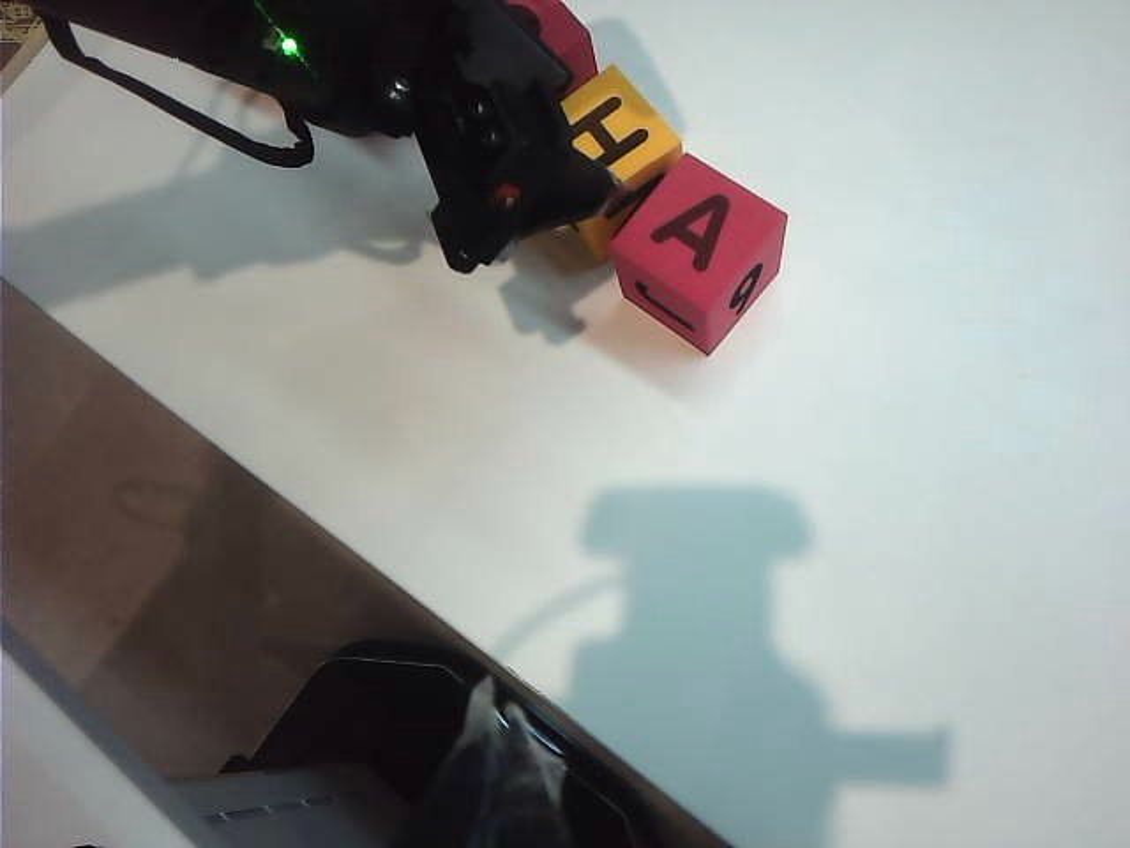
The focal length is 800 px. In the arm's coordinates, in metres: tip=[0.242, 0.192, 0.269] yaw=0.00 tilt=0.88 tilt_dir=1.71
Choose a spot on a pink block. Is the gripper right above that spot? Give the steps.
Pink block: pixel (696, 255)
Going straight down, the gripper lands at: (656, 700)
Gap right in the image ≈ 0.022 m
Gap up in the image ≈ 0.165 m
Image right, in the arm's axes = (cos(yaw), sin(yaw)) = (cos(0.00), sin(0.00)) = (1.000, 0.000)
Image up, in the arm's axes = (-sin(yaw), cos(yaw)) = (0.000, 1.000)
Move = gap right × image right + gap up × image up = 0.022 × (1.000, 0.000) + 0.165 × (0.000, 1.000) = (0.022, 0.165) m
New position = tip + move = (0.242, 0.192) + (0.022, 0.165) = (0.264, 0.357) m
Distance to move = √(0.022² + 0.165²) = 0.166 m
Lined up (within 0.02 m)? 0.166 ≥ 0.02, so no
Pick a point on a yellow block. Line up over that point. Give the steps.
Yellow block: pixel (622, 131)
Going straight down, the gripper lands at: (656, 700)
Gap right in the image ≈ -0.008 m
Gap up in the image ≈ 0.224 m
Image right, in the arm's axes = (cos(yaw), sin(yaw)) = (cos(0.00), sin(0.00)) = (1.000, 0.000)
Image up, in the arm's axes = (-sin(yaw), cos(yaw)) = (0.000, 1.000)
Move = gap right × image right + gap up × image up = -0.008 × (1.000, 0.000) + 0.224 × (0.000, 1.000) = (-0.008, 0.224) m
New position = tip + move = (0.242, 0.192) + (-0.008, 0.224) = (0.234, 0.416) m
Distance to move = √((-0.008)² + 0.224²) = 0.224 m
Lined up to begin with (within 0.02 m)? 0.224 ≥ 0.02, so no
